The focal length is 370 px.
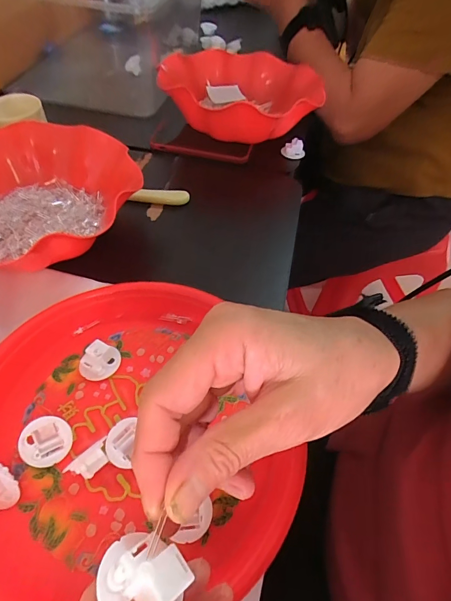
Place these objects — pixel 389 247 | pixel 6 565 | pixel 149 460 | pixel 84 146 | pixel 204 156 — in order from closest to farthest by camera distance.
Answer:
pixel 149 460, pixel 6 565, pixel 84 146, pixel 204 156, pixel 389 247

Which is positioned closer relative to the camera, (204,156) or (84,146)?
(84,146)

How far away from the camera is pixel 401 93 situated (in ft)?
1.80

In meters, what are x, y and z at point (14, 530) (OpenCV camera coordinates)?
(-0.134, 0.147, 0.234)

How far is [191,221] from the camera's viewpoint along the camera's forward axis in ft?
1.52

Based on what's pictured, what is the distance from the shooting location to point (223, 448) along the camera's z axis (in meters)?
0.14

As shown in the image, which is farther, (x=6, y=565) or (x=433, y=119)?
(x=433, y=119)

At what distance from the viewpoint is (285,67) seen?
56.6 cm

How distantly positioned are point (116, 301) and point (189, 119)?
0.30 metres

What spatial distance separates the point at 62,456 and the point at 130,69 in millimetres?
665

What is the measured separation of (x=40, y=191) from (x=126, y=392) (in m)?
0.29

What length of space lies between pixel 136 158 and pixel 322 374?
0.46 meters

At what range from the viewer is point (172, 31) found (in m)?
0.68

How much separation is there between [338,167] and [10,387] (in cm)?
67.0

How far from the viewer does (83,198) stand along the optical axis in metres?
0.43

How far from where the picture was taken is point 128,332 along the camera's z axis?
0.33 metres

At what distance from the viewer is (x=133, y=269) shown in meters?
0.47

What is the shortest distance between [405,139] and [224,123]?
352mm

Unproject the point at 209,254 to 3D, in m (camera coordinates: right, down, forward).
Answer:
(-0.021, -0.060, 0.487)

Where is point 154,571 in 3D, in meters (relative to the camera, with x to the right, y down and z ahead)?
(-0.024, 0.093, 0.126)

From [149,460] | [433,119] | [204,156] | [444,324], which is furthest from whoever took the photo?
[433,119]

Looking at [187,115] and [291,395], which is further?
[187,115]

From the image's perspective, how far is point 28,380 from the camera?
29.8cm
